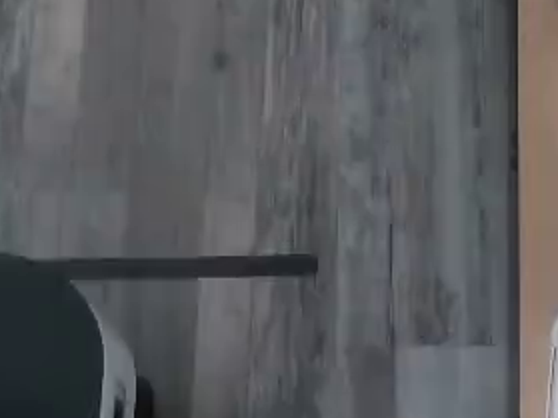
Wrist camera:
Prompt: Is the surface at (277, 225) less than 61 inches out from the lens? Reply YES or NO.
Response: YES.

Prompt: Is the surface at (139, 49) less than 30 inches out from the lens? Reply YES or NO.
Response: NO.

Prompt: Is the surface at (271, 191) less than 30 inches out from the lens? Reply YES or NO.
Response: NO.

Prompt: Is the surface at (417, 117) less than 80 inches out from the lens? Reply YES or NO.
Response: YES.

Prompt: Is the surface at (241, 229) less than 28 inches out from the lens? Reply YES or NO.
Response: NO.

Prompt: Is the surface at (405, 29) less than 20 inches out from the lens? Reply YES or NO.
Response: NO.

